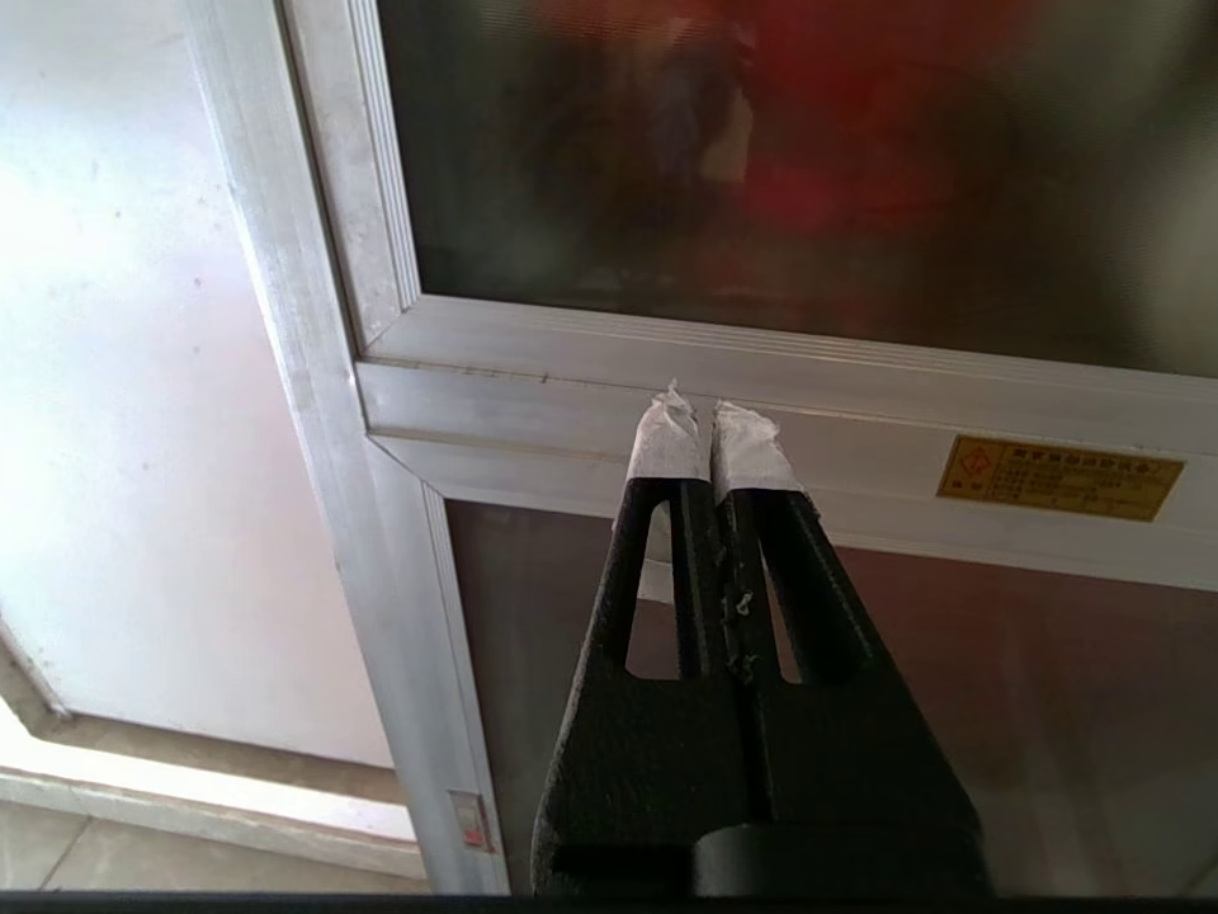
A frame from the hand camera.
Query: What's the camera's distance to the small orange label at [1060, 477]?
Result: Approximately 348 mm.
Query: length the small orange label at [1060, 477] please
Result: It measures roughly 92 mm.
